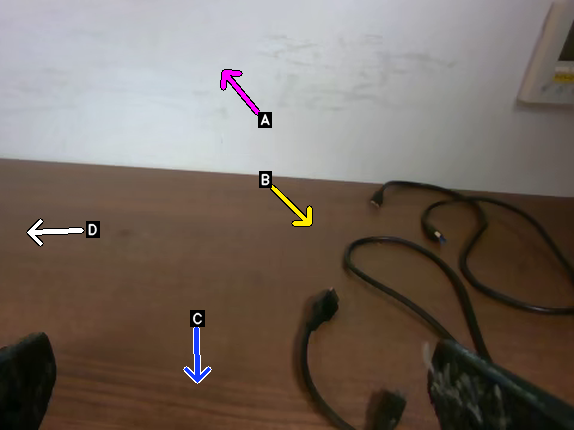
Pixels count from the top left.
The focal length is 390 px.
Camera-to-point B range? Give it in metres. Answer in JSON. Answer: {"answer_m": 0.509}
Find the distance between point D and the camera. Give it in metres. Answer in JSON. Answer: {"answer_m": 0.430}
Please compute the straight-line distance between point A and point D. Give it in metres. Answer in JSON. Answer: {"answer_m": 0.338}
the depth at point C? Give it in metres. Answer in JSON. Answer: {"answer_m": 0.285}
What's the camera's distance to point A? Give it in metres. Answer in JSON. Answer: {"answer_m": 0.556}
